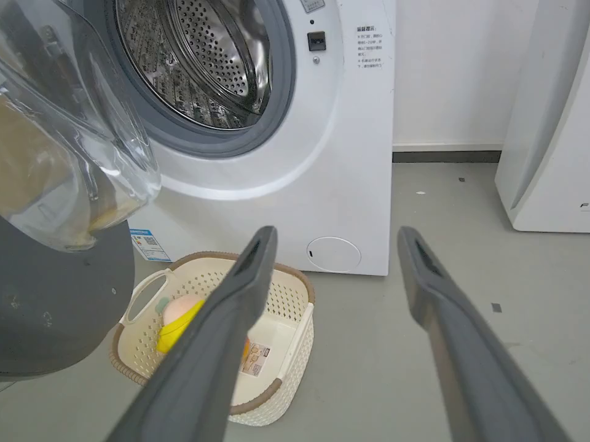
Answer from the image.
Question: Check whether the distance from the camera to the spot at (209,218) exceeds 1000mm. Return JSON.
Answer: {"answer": false}

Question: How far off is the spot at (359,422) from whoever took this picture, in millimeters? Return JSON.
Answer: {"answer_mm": 465}

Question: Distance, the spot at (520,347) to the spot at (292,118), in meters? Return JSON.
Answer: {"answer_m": 0.556}

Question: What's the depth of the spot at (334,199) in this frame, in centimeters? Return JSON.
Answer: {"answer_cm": 52.0}

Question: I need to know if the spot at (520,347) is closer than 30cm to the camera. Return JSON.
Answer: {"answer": false}

